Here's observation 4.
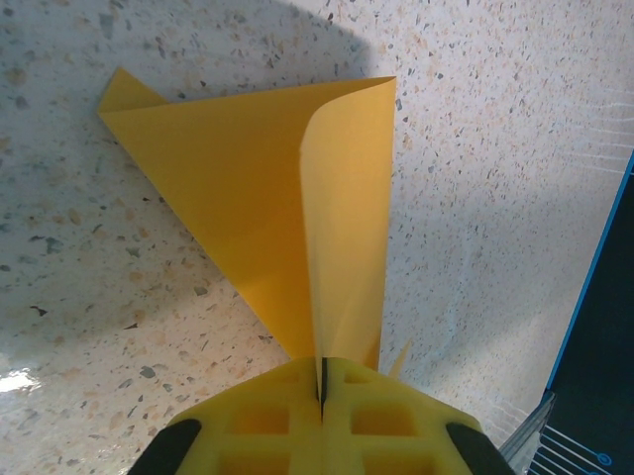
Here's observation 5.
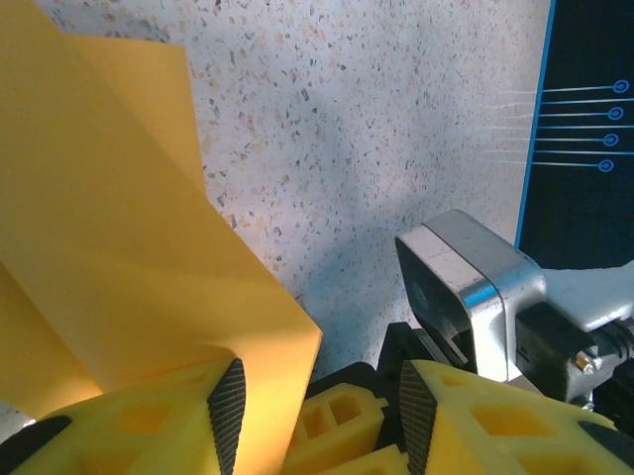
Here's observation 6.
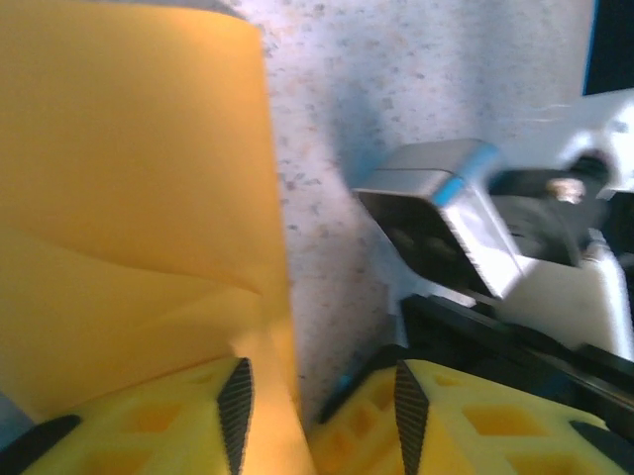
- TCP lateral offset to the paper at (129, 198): 3.7 cm left
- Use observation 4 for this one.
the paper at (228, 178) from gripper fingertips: 5.5 cm
